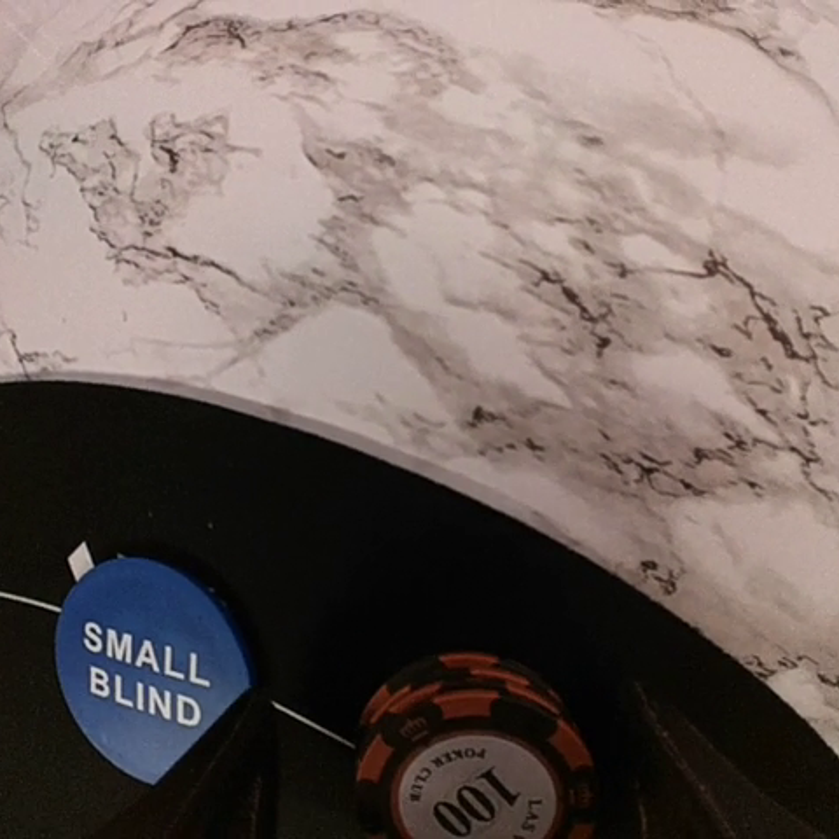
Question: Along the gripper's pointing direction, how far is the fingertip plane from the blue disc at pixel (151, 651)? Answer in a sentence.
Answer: Along the tool axis, the blue disc at pixel (151, 651) sits beyond the tool tip by 1.2 cm.

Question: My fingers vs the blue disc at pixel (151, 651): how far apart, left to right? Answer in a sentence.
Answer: The lateral shift required before the jaws line up with the blue disc at pixel (151, 651) is 5.8 cm left.

